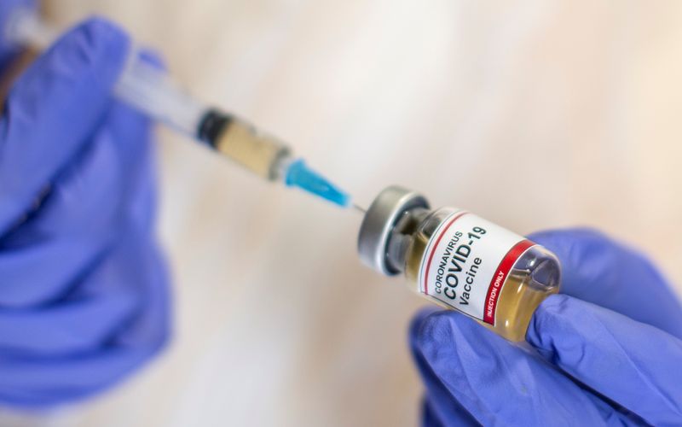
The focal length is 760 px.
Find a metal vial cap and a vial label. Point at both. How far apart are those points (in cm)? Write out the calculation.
Metal vial cap: at (384, 225), depth: about 12.6 cm
Vial label: at (470, 264), depth: about 11.6 cm
Gap across the image: about 1.4 cm
Depth gap = 12.6 - 11.6 = 1.0 cm
Distance = sqrt(gap across the image^2 + depth gap^2) = sqrt(1.4^2 + 1.0^2) = 1.7 cm
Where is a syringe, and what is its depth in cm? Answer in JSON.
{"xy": [193, 114], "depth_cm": 16.7}
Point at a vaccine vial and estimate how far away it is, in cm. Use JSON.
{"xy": [459, 260], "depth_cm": 11.7}
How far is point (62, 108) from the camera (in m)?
0.158
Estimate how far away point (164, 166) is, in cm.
20.2
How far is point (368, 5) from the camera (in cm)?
17.5
